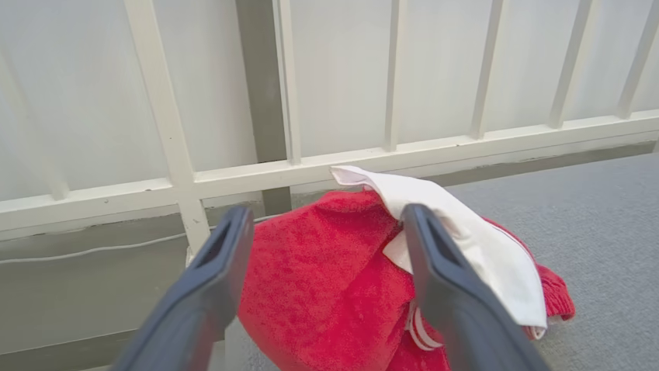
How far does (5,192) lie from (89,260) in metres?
0.287

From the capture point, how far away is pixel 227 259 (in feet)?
0.283

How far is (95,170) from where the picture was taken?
0.861m

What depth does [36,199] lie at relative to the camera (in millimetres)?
623

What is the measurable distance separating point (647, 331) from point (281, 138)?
2.388ft

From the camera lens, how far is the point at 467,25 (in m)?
0.926

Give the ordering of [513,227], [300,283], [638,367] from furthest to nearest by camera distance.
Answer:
[513,227] → [638,367] → [300,283]

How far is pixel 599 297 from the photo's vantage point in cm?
28.9

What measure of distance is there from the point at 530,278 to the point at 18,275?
0.915m

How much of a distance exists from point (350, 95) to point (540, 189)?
0.591 metres

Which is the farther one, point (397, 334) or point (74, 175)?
point (74, 175)

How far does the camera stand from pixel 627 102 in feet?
2.811

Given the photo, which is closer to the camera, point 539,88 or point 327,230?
point 327,230

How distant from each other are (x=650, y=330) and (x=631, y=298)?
2.9cm

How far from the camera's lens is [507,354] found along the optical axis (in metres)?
0.067

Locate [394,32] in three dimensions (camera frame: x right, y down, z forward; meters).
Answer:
(0.111, -0.260, 0.649)

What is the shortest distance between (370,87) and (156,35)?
1.755 feet

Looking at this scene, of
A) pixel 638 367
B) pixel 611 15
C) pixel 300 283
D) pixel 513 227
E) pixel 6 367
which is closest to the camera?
pixel 300 283

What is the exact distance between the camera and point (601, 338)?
0.260 m

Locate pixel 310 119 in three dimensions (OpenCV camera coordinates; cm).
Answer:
(-4.8, -16.1, 93.4)

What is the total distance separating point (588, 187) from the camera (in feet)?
1.388

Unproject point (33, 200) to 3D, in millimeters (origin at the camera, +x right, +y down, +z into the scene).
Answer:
(-507, 26, 620)
